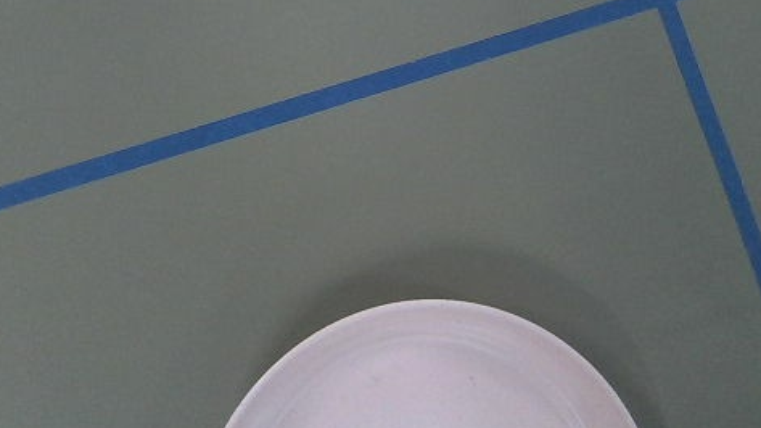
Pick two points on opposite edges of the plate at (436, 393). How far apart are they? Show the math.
Real span ≈ 15.9 cm
Edge pixels: (248, 394), (613, 394)
Span in the image = 613 - 248 = 365 px
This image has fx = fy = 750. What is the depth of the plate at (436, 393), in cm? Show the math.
Depth = focal length × real span / span in the image = 750 × 15.9 / 365 = 32.7 cm
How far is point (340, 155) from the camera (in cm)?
35.3
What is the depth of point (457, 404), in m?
0.341
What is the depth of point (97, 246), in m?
0.338
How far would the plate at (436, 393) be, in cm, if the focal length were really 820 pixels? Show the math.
Depth = focal length × real span / span in the image = 820 × 15.9 / 365 = 35.7 cm
